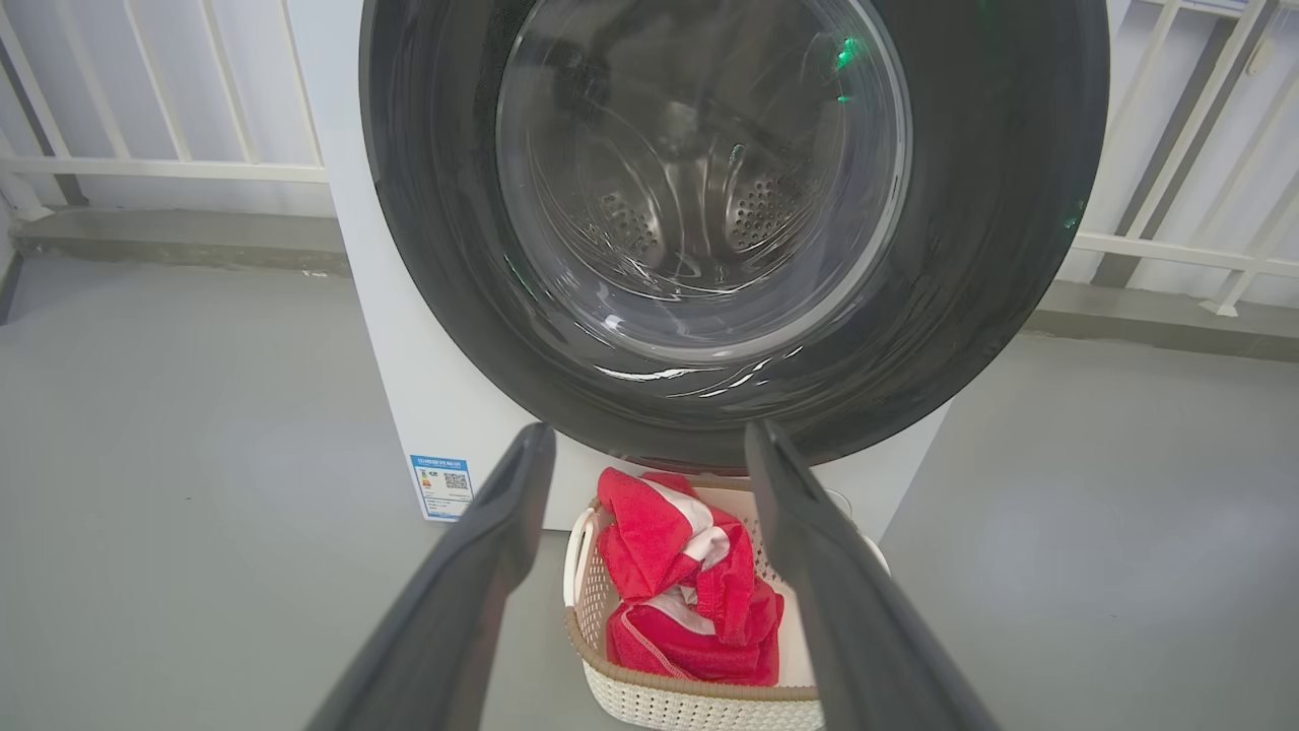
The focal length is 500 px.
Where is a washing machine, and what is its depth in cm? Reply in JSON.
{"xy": [710, 209], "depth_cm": 45.4}
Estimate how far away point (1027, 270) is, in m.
0.334
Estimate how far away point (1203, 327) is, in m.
1.343
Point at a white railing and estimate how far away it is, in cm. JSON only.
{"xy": [115, 165], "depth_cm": 119.9}
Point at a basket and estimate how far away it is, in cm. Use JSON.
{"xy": [656, 702], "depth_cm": 42.3}
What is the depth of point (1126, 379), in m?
1.190
